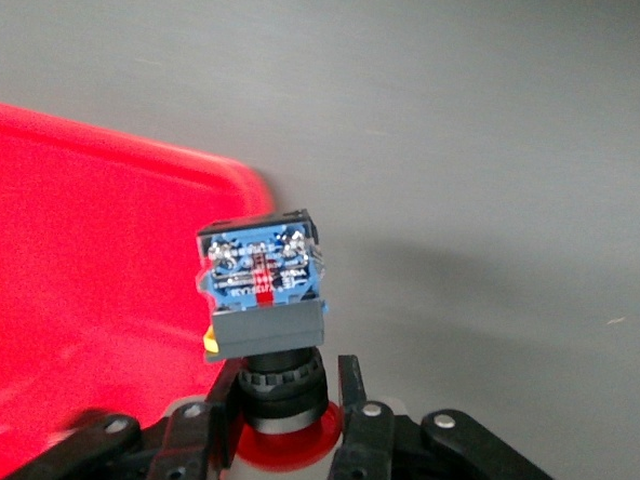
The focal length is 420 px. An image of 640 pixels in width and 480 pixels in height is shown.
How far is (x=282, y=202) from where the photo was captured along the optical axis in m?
0.30

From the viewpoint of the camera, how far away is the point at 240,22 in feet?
0.91

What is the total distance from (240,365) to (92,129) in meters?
0.24

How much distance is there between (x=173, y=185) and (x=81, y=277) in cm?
11.2

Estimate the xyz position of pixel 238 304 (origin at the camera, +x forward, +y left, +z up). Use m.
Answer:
(0.122, 0.024, -0.019)

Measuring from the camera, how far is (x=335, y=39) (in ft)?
0.89

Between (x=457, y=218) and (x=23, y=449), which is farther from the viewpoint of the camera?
(x=23, y=449)

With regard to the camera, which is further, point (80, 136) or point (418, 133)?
point (80, 136)

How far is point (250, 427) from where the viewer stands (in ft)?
0.43

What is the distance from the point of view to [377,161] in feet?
0.94

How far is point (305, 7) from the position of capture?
0.887 feet

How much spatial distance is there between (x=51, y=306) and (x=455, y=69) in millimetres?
357

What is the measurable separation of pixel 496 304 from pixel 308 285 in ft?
0.71

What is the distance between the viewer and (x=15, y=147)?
1.031 ft

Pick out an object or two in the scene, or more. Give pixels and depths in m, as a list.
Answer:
- red-capped button (263, 271): 0.122 m

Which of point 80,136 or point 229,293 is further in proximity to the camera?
point 80,136

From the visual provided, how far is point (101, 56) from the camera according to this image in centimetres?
29.4

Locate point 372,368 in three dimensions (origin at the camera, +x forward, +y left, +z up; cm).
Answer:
(31.9, -4.0, -9.8)
